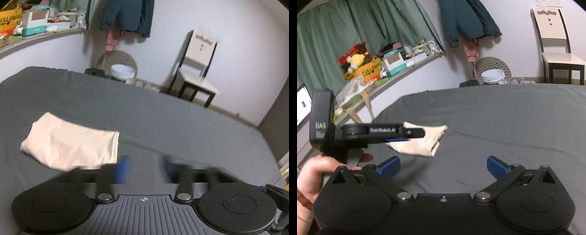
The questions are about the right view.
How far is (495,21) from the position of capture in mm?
1050

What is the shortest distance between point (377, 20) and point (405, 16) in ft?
1.430

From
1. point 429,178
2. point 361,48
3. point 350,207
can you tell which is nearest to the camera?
point 350,207

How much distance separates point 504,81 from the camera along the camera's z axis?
3.978ft

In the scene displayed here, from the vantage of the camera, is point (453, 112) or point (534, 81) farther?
point (534, 81)

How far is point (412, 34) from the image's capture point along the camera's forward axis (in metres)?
1.156

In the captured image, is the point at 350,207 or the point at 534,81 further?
the point at 534,81

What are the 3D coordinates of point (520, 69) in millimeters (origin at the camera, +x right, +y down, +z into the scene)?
(908, -662, 1299)

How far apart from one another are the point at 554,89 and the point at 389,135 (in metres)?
0.544

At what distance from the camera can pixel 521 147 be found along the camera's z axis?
26.5 centimetres

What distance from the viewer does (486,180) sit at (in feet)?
0.792

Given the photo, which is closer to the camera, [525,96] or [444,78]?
[525,96]

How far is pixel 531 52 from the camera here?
1090 mm

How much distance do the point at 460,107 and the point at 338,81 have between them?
3.912 feet

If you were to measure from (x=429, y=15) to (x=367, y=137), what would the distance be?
146.5cm

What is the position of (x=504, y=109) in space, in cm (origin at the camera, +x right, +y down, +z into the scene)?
(19.1, -4.8, 39.1)

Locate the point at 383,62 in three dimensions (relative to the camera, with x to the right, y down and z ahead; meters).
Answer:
(-0.469, -0.486, 0.888)

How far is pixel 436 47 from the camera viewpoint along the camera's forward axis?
115.3 cm

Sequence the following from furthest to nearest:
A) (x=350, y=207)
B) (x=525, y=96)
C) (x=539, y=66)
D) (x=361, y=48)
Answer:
(x=539, y=66)
(x=361, y=48)
(x=525, y=96)
(x=350, y=207)

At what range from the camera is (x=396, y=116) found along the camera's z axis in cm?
64.8

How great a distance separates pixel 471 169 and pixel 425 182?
110 mm

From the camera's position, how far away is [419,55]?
107.5cm

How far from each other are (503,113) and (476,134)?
0.114 metres
